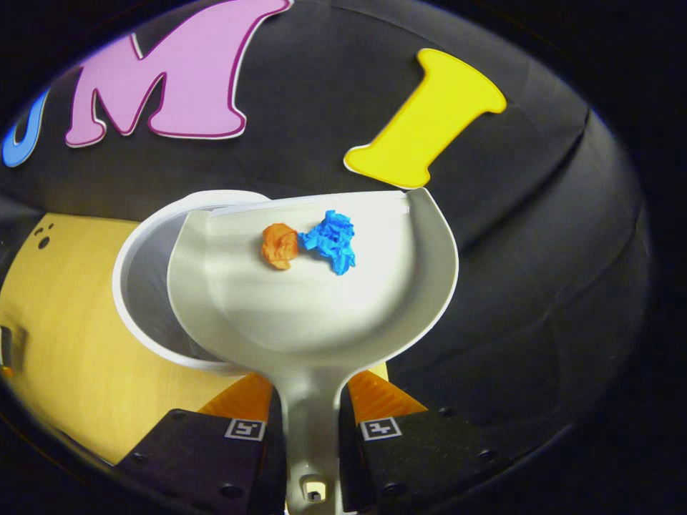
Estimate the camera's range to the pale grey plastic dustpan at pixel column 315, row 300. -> Its depth is about 15.6cm.
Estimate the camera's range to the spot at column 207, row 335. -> Its depth is about 11.4cm.
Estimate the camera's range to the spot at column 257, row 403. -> Its depth is about 7.9cm.
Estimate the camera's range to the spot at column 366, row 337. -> Its depth is about 14.3cm.
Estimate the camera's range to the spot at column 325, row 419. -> Its depth is about 7.8cm.
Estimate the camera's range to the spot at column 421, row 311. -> Its depth is about 13.8cm.
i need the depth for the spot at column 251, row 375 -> Somewhere near 10.5cm.
